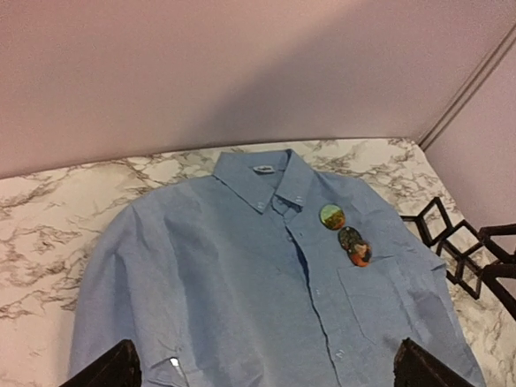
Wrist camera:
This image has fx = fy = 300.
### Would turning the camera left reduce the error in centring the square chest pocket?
no

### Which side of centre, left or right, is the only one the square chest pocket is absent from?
left

